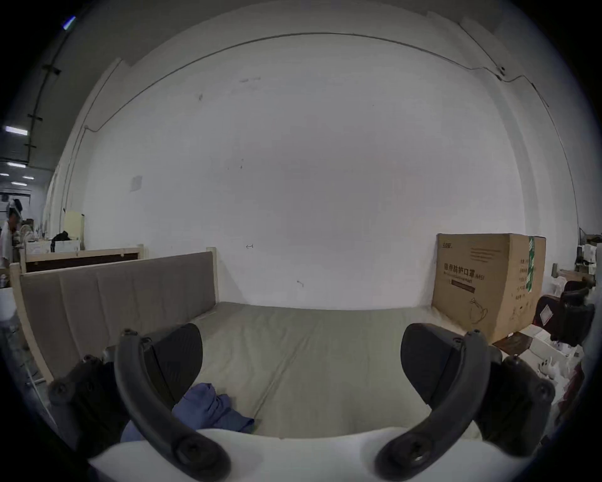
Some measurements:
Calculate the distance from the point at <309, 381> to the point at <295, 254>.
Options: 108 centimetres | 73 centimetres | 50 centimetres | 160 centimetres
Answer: 73 centimetres
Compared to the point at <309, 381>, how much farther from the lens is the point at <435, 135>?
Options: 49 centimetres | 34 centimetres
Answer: 49 centimetres
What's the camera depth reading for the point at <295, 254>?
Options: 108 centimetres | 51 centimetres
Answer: 108 centimetres
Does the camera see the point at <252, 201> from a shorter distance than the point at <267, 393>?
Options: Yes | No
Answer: No
